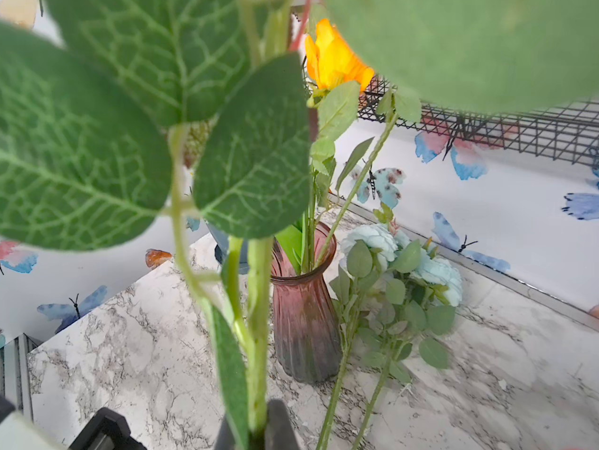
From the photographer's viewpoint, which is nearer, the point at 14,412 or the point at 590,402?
the point at 14,412

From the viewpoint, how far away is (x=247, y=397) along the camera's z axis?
75mm

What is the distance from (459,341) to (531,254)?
0.561ft

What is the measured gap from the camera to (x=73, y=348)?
1.785ft

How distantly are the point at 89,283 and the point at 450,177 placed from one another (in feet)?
2.464

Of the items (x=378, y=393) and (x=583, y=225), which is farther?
(x=583, y=225)

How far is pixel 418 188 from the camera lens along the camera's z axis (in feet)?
2.096

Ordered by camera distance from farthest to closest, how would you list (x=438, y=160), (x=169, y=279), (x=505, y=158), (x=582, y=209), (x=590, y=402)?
(x=169, y=279), (x=438, y=160), (x=505, y=158), (x=582, y=209), (x=590, y=402)

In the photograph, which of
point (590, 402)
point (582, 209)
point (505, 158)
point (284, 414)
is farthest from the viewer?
point (505, 158)

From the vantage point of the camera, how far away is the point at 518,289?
0.552m

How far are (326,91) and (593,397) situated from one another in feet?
1.488

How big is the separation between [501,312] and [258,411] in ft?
1.787

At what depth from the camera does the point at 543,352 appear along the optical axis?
0.472m

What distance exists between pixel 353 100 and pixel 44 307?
71.6 cm

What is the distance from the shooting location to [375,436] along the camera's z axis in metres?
0.407

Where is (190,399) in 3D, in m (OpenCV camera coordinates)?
(-0.168, 0.250, 0.455)

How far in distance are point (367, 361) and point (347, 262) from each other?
0.136m

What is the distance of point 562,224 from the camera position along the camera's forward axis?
492 mm

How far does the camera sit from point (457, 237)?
0.623 m

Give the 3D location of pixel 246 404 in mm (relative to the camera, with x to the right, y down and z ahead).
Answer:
(-13, 41, 75)

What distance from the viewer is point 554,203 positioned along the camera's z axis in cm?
48.9

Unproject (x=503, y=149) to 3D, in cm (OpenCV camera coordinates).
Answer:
(27.8, -9.7, 50.7)

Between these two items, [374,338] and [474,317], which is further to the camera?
[474,317]
